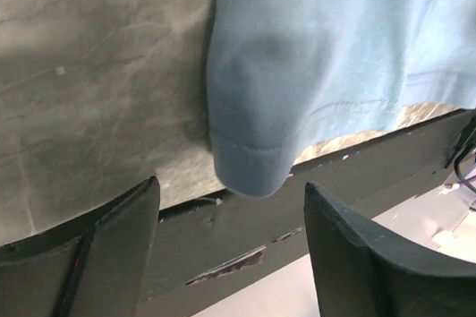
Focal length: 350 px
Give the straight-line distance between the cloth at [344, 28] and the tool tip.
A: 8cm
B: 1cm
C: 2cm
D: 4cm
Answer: A
